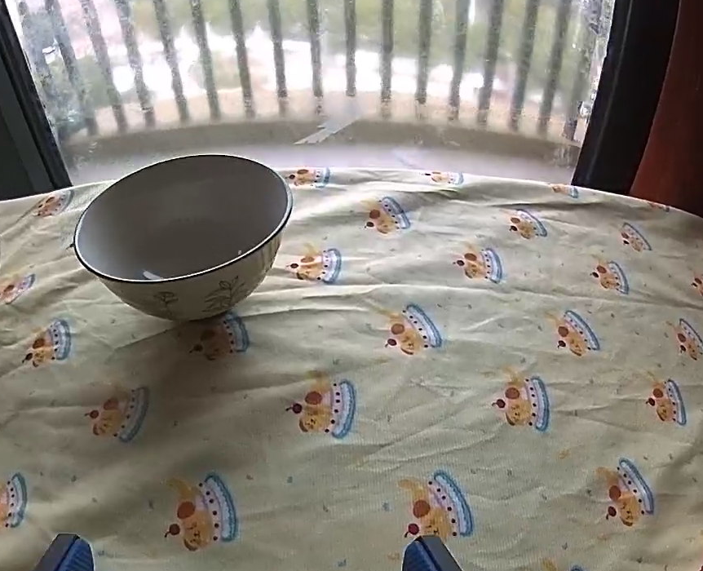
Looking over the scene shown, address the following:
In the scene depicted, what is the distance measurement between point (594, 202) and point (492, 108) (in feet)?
0.725

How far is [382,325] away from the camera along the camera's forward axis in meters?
0.314

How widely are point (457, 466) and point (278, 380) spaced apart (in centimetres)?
11.1

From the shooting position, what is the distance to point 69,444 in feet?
0.780

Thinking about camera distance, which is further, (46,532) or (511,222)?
(511,222)

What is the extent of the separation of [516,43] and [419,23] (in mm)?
118

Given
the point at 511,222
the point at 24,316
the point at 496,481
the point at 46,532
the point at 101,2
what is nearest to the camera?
the point at 46,532

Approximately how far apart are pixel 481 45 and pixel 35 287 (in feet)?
1.768

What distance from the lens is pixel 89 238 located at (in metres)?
0.272

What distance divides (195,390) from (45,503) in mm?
107

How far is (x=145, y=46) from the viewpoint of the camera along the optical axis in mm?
529

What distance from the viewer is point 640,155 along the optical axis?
1.872 ft

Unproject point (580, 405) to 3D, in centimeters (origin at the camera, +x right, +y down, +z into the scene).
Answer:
(14.4, 6.4, 28.3)

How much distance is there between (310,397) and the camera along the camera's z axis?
0.893ft

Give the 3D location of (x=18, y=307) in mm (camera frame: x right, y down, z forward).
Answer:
(-239, 5, 309)

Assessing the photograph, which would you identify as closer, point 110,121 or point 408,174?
point 408,174

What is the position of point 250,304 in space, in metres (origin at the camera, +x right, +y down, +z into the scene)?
(-0.065, 0.012, 0.321)

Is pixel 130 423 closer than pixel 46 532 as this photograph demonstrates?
No

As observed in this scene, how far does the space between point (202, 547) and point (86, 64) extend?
1.912ft

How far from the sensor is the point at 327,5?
517mm

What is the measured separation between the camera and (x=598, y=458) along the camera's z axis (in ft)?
0.841

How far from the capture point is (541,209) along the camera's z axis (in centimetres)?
42.7

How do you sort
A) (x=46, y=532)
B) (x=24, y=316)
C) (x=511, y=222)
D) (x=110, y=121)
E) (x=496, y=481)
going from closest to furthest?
1. (x=46, y=532)
2. (x=496, y=481)
3. (x=24, y=316)
4. (x=511, y=222)
5. (x=110, y=121)
